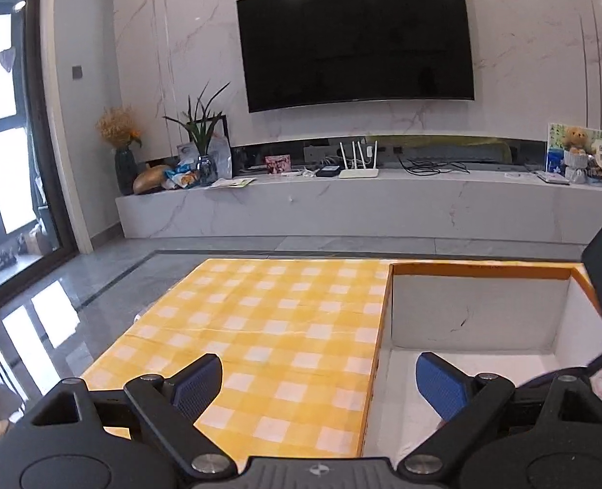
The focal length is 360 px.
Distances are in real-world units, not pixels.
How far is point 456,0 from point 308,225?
1.418 metres

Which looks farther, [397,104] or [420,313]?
[397,104]

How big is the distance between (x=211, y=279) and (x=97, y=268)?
1.716m

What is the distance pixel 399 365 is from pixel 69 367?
1.263 metres

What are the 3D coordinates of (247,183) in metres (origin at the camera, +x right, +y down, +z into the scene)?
(-0.290, -0.335, 1.954)

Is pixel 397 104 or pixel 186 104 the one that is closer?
pixel 397 104

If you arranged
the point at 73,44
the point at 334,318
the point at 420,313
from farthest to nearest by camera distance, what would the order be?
1. the point at 73,44
2. the point at 334,318
3. the point at 420,313

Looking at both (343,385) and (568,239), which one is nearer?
(343,385)

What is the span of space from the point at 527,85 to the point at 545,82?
107 millimetres

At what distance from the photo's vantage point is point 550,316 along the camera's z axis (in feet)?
1.081

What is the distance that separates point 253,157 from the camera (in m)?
2.145

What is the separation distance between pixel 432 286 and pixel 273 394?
20.6 centimetres

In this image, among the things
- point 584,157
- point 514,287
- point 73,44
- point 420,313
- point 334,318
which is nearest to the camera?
point 514,287

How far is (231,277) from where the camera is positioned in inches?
25.59

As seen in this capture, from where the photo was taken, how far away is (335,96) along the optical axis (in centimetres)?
175.4

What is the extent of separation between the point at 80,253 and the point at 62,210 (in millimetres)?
346

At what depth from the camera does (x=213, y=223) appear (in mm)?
2095

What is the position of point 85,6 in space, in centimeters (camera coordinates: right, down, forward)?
(-158.5, -176.9, 187.4)

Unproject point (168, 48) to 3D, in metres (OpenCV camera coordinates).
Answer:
(-0.862, -1.276, 2.001)

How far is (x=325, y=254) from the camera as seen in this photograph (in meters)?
1.696

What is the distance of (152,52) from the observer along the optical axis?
6.696 feet

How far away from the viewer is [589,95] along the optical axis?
1362 mm

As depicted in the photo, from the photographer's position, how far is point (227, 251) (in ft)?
6.196
